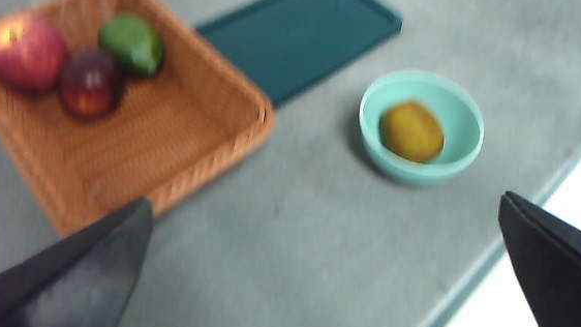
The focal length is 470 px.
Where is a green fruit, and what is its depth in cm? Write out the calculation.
Position in the image: (128, 36)
Opposite edges: (110, 19), (157, 69)
Size in the image = √((157 - 110)² + (69 - 19)²) = 69 px
True size ≈ 7.3 cm
Distance from the camera = focal length × true size / size in the image = 470 × 7.3 / 69 = 49.7 cm
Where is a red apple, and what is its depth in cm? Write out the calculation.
Position in the image: (29, 50)
Opposite edges: (10, 83), (42, 18)
Size in the image = √((42 - 10)² + (83 - 18)²) = 72 px
True size ≈ 7.0 cm
Distance from the camera = focal length × true size / size in the image = 470 × 7.0 / 72 = 45.7 cm
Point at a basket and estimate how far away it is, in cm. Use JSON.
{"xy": [183, 124], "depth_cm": 48.4}
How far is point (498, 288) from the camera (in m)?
0.41
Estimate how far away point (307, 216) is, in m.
0.44
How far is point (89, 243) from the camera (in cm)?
9.6
